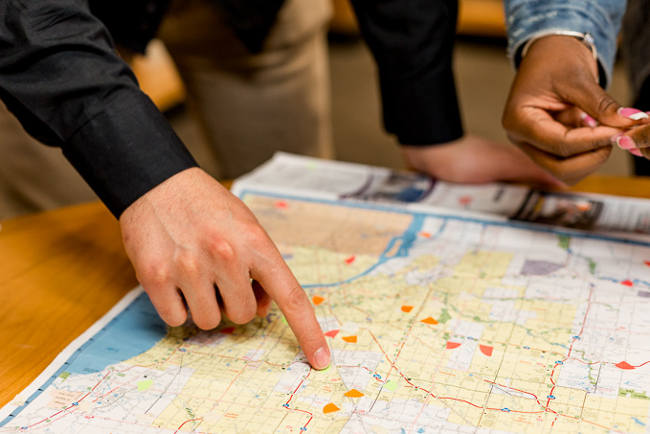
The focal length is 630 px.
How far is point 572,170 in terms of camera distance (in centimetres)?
73

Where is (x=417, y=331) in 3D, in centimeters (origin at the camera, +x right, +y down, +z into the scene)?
(9, 11, 62)

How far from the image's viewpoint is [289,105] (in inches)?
51.8

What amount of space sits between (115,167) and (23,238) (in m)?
0.31

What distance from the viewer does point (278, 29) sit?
1.21 metres

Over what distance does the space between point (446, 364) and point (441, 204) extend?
34 cm

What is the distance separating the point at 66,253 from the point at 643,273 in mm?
688

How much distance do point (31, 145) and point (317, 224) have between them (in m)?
0.55

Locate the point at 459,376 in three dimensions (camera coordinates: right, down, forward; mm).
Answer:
(119, 141, 561)

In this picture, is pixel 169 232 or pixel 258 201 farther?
pixel 258 201

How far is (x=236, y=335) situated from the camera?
64cm

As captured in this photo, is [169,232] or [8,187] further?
[8,187]

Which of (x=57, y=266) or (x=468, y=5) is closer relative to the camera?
(x=57, y=266)

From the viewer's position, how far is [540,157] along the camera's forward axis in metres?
0.77

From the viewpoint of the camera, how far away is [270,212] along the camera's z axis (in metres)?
0.87

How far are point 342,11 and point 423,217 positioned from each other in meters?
2.38

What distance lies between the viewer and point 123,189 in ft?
1.99

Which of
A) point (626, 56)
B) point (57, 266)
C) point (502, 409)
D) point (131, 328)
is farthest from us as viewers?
point (626, 56)

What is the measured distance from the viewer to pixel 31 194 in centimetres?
111

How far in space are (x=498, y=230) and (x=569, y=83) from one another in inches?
7.8

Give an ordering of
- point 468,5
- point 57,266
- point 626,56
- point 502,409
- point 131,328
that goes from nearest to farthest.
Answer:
point 502,409, point 131,328, point 57,266, point 626,56, point 468,5

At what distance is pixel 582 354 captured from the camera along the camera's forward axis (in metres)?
0.58

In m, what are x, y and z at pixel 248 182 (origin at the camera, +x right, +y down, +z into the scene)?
(-0.11, -0.05, 0.94)
